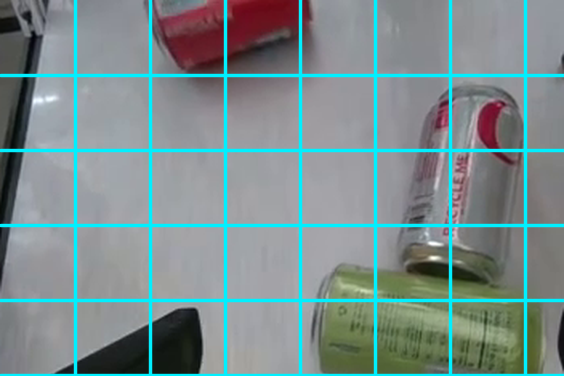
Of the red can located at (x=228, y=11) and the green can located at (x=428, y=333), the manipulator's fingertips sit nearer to the green can.
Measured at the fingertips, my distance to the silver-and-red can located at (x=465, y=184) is 20.8 cm.
